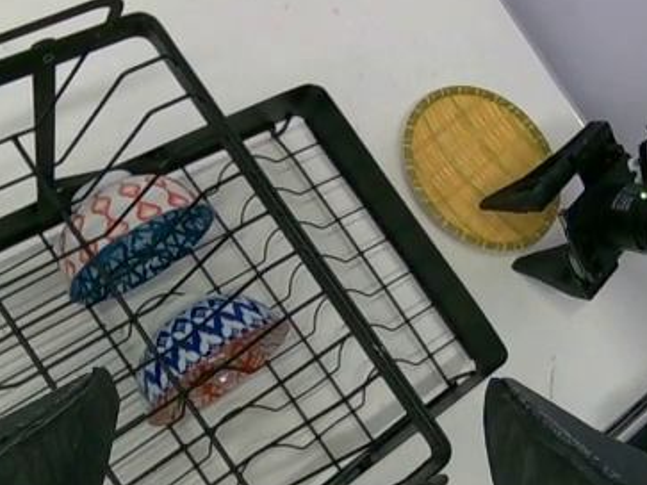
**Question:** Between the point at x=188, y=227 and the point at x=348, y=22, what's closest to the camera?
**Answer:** For the point at x=188, y=227 versus the point at x=348, y=22, closer to the camera is the point at x=188, y=227.

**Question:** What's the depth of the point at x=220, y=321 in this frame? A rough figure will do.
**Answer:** The range from the camera to the point at x=220, y=321 is 17 inches.

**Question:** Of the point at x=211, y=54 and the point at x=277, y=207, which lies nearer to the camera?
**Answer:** Comparing the point at x=211, y=54 and the point at x=277, y=207, the smaller distance from the camera belongs to the point at x=277, y=207.

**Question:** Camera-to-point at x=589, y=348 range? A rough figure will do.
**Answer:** Measured from the camera, the point at x=589, y=348 is 27 inches away.

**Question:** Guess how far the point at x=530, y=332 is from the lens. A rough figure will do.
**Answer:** The camera sees the point at x=530, y=332 at a depth of 26 inches.

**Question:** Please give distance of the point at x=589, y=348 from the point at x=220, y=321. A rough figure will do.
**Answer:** The actual distance between the point at x=589, y=348 and the point at x=220, y=321 is close to 16 inches.

